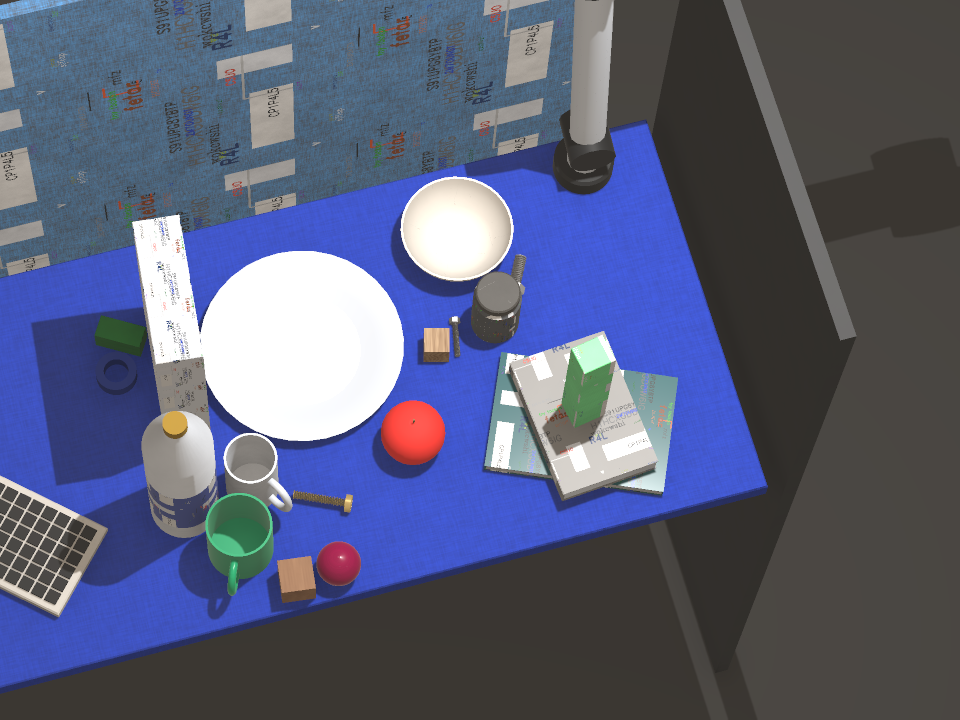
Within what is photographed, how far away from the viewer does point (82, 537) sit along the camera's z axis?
4430mm

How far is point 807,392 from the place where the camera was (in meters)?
4.235

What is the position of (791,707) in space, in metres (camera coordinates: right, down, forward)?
(0.475, 0.529, 5.298)

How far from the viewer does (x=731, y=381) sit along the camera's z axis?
4.556 m

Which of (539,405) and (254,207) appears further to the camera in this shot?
(254,207)

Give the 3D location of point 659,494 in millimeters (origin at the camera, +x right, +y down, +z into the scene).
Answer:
(232, 174, 4495)

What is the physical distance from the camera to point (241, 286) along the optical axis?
14.952ft

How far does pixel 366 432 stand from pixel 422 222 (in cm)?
30.0

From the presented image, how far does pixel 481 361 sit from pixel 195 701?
980 millimetres

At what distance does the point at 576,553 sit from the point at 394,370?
93.6 cm

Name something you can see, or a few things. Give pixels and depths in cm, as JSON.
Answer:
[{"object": "cube", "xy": [296, 579], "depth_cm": 439.0}, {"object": "plate", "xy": [301, 345], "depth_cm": 454.6}]

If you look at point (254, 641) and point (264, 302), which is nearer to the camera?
point (264, 302)

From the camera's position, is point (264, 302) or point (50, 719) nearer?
point (264, 302)

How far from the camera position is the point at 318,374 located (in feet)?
14.869

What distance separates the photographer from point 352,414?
14.764 ft

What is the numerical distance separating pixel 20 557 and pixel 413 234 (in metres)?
0.671

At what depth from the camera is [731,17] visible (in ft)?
13.614

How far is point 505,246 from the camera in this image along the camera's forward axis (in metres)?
4.571
